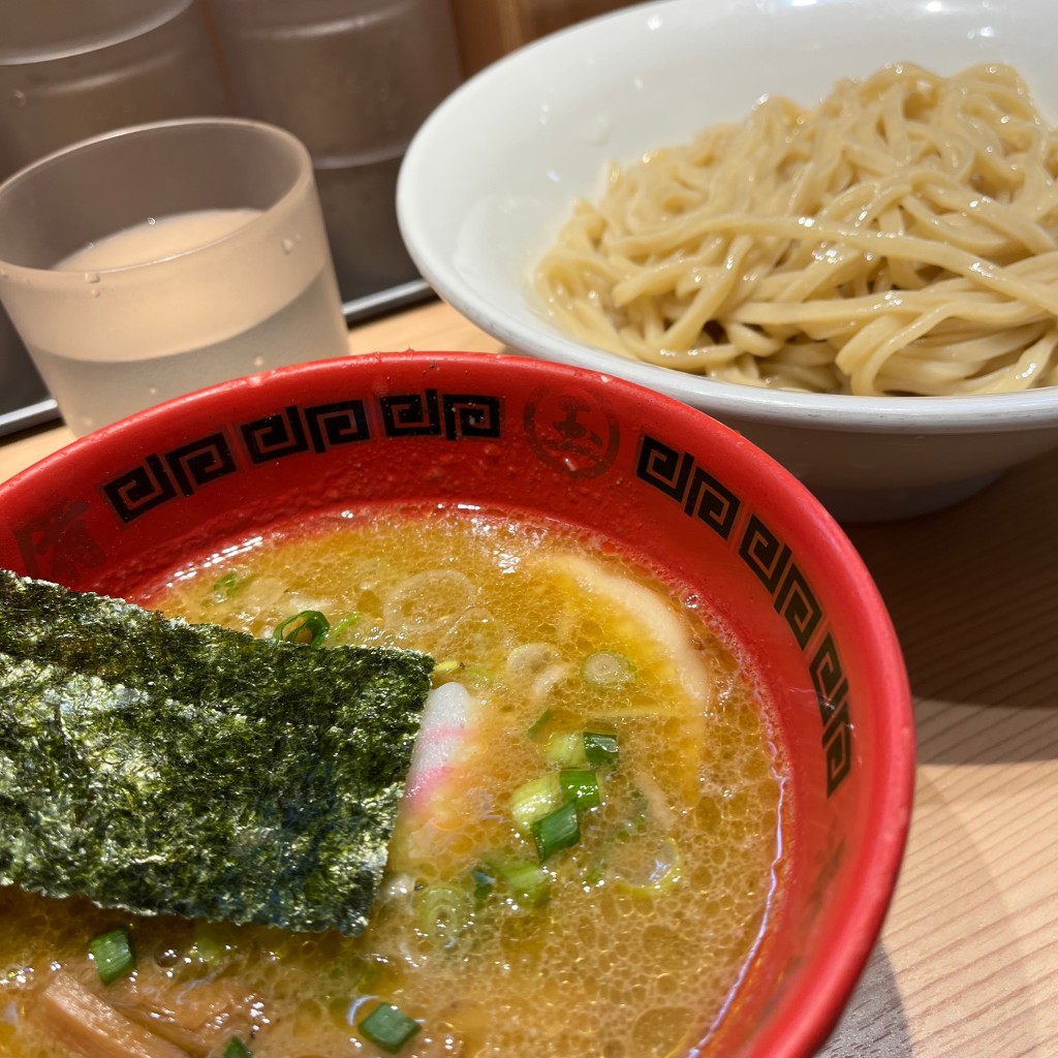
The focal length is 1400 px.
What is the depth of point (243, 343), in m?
0.331
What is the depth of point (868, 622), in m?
0.211
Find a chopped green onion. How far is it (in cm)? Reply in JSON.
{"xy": [442, 913], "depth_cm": 22.3}
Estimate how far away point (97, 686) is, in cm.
23.5
